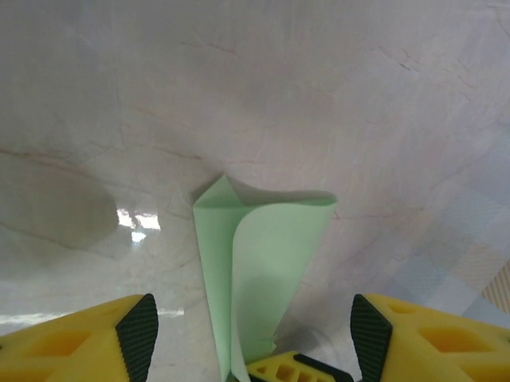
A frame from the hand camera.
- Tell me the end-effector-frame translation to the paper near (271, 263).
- Using the gripper's own axes, the move from the fingertips to the paper near (271, 263) is 0.4 inches to the right, 1.1 inches down and 2.2 inches forward.
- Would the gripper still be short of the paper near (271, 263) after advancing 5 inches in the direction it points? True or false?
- False.
